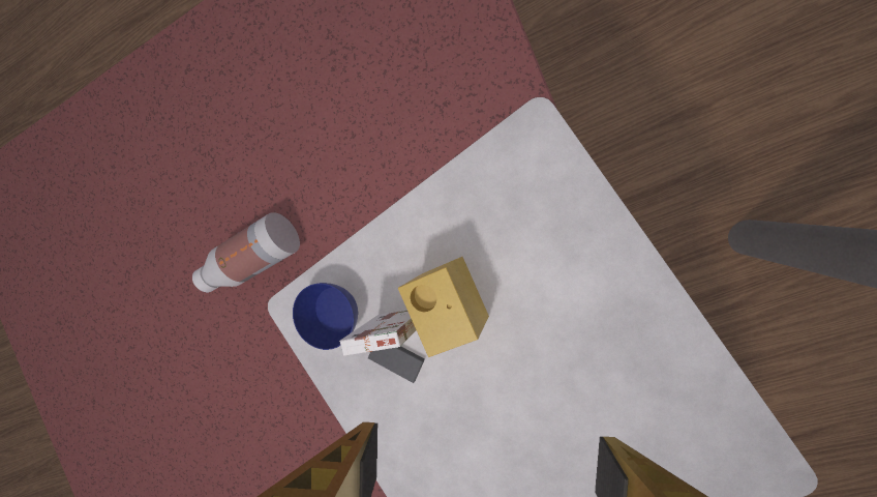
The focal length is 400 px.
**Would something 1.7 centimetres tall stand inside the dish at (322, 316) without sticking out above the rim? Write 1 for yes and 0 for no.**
1

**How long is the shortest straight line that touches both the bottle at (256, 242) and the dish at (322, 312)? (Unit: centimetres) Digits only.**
4.1

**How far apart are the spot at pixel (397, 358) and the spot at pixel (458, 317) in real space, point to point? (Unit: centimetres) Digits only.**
12.6

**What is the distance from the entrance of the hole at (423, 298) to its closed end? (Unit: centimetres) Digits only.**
1.2

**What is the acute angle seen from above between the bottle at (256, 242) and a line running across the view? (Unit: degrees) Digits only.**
28

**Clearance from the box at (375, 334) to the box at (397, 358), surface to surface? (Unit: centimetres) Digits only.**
0.9

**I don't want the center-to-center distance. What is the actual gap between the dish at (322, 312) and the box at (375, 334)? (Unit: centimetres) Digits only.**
1.5

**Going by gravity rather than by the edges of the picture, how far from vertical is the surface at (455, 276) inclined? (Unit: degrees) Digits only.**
1

